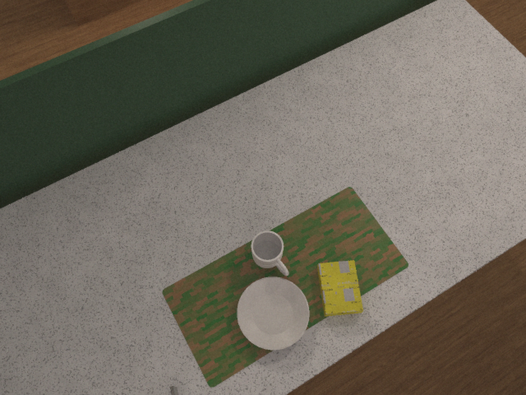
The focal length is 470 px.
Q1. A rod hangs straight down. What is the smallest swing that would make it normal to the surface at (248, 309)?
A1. 29°

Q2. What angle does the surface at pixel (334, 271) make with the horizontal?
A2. 0°

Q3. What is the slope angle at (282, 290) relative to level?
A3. 29°

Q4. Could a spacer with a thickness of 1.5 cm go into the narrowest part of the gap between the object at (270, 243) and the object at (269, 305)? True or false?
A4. False

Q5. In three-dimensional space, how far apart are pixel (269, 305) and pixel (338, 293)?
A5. 16.6 cm

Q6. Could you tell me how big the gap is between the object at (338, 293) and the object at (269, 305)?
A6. 3.6 cm

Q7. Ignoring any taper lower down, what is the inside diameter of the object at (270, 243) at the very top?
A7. 6.9 cm

